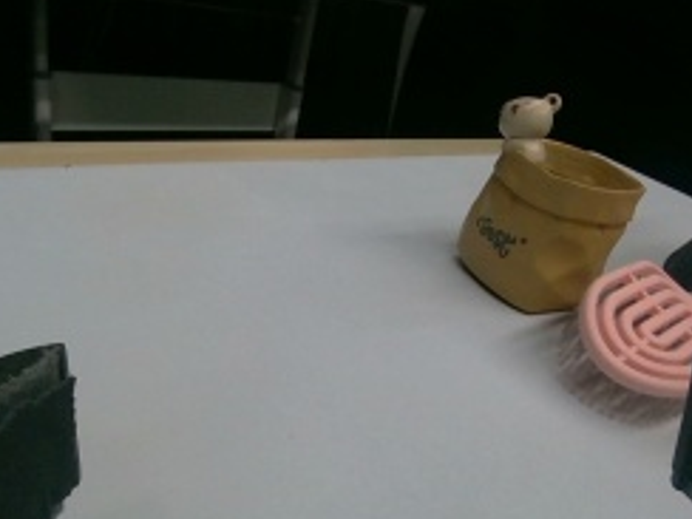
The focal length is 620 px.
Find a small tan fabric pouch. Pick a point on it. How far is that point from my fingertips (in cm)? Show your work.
Where the fingertips would meet: pixel (376, 361), depth: about 11.2 cm
Small tan fabric pouch: pixel (543, 228), depth: about 31.7 cm
Forward = object depth - fingertip depth = 31.7 - 11.2 = 20.5 cm
Right of the fingertips: about 10.6 cm
Down from the fingertips: about -5.6 cm
Total distance = sqrt(forward^2 + right^2 + down^2) = sqrt(20.5^2 + 10.6^2 + (-5.6)^2) = 23.7 cm
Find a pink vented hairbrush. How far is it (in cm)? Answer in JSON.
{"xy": [650, 319], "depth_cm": 29.7}
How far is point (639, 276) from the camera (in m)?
0.316
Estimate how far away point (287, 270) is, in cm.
32.7
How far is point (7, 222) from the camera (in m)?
0.310
